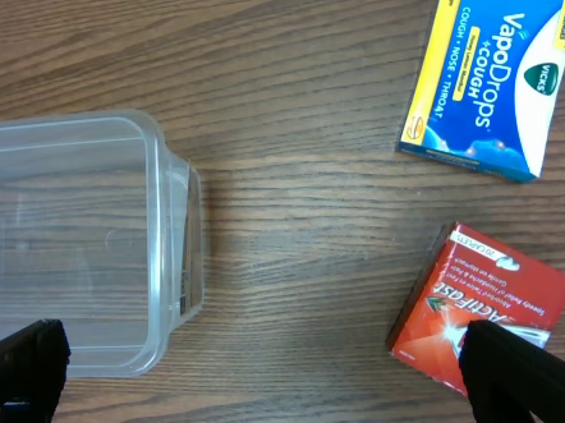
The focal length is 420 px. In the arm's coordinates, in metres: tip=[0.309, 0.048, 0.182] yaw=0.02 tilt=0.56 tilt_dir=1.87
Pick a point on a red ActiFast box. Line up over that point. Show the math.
Red ActiFast box: at (482, 283)
Where the gripper would land: (307, 272)
Error right in the picture ≈ 0.101 m
Error up in the picture ≈ -0.001 m
Picture right, in the arm's axes = (cos(yaw), sin(yaw)) = (cos(0.02), sin(0.02)) = (1.000, 0.020)
Picture up, in the arm's axes = (-sin(yaw), cos(yaw)) = (-0.020, 1.000)
Move = error right · picture right + error up · picture up = 0.101 · (1.000, 0.020) + (-0.001) · (-0.020, 1.000) = (0.101, 0.001) m
New position = tip + move = (0.309, 0.048) + (0.101, 0.001) = (0.410, 0.049) m
Distance to move = √(0.101² + 0.001²) = 0.101 m
Lined up to begin with (within 0.02 m)? 0.101 ≥ 0.02, so no
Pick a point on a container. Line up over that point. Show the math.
Container: at (27, 217)
Where the gripper would land: (307, 272)
Error right in the picture ≈ -0.223 m
Error up in the picture ≈ 0.036 m
Picture right, in the arm's axes = (cos(yaw), sin(yaw)) = (cos(0.02), sin(0.02)) = (1.000, 0.020)
Picture up, in the arm's axes = (-sin(yaw), cos(yaw)) = (-0.020, 1.000)
Move = error right · picture right + error up · picture up = -0.223 · (1.000, 0.020) + 0.036 · (-0.020, 1.000) = (-0.224, 0.032) m
New position = tip + move = (0.309, 0.048) + (-0.224, 0.032) = (0.085, 0.080) m
Distance to move = √((-0.224)² + 0.032²) = 0.226 m
Lined up to begin with (within 0.02 m)? 0.226 ≥ 0.02, so no
